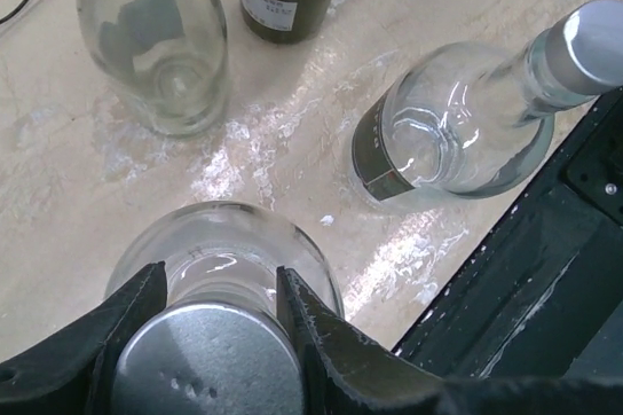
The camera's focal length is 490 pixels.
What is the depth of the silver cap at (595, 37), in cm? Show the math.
Actual span ≈ 3.2 cm
Edge pixels: (583, 5), (614, 87)
Apparent span = √((614 - 583)² + (87 - 5)²) = 88 px
Depth = focal length · actual span / apparent span = 490 · 3.2 / 88 = 17.8 cm
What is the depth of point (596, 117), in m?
0.42
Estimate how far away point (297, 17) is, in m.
0.36
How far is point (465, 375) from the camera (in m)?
0.39
